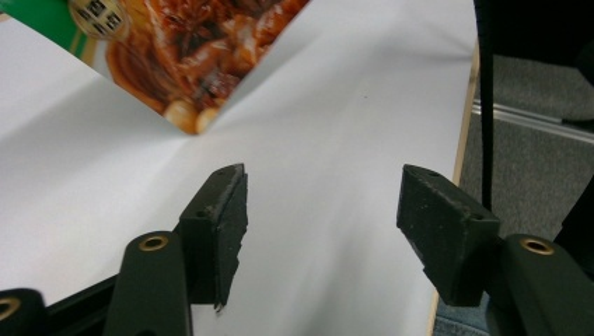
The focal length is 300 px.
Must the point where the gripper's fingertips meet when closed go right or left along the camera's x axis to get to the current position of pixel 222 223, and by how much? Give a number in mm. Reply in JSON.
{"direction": "left", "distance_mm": 28}

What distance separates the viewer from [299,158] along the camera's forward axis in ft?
0.65

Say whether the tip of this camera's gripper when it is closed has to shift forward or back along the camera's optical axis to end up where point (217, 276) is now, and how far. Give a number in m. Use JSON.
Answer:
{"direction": "back", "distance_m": 0.041}

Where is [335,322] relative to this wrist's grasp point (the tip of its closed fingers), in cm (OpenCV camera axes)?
(0.7, 6.3, 2.3)

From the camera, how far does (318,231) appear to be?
0.17m

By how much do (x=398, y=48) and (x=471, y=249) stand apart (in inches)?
10.08

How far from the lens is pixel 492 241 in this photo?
72 mm

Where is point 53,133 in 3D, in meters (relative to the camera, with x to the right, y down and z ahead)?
(-0.176, -0.025, 0.219)

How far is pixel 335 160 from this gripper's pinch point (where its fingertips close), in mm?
87

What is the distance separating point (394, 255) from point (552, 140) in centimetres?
125.9

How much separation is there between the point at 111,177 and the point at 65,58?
0.18 m

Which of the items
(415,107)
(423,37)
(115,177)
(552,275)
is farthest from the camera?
(423,37)

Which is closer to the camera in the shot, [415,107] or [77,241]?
[77,241]

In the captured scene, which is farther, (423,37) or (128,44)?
(423,37)

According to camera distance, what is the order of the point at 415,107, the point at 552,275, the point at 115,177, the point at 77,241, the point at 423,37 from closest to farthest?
the point at 552,275 < the point at 77,241 < the point at 115,177 < the point at 415,107 < the point at 423,37

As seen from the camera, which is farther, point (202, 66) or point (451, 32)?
point (451, 32)

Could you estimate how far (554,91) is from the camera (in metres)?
1.24

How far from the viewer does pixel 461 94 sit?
0.24 m

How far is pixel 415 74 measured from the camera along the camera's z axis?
0.843ft

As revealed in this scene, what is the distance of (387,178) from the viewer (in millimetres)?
187

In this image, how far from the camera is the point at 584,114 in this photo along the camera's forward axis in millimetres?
1149

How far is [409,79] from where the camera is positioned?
0.831ft

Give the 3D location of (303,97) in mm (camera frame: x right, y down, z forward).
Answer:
(6, -55, 240)

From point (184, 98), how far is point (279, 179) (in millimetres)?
87

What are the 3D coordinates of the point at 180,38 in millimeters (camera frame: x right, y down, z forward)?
(-73, -82, 191)

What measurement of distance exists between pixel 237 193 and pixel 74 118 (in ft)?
0.70

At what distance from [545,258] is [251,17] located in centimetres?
21.0
